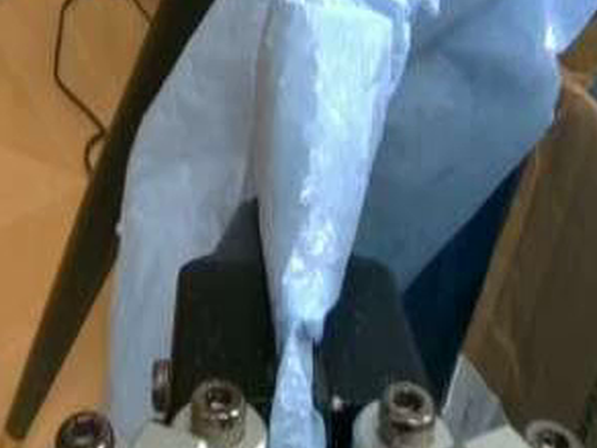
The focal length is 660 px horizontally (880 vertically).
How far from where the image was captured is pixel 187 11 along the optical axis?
423 millimetres

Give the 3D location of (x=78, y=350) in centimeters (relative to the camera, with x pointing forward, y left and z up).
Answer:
(87.2, 30.0, -13.0)

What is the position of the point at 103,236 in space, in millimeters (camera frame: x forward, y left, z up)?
(531, 161, -8)

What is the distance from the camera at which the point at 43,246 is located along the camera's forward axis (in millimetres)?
923

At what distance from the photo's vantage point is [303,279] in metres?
0.113

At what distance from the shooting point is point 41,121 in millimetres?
1018

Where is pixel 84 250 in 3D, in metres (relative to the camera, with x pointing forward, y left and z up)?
(0.545, 0.181, -0.017)

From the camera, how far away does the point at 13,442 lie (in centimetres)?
69.6

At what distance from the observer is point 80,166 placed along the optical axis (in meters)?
1.015

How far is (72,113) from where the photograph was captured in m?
1.057

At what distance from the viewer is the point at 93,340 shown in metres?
0.885

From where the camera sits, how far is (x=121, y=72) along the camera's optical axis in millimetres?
1147
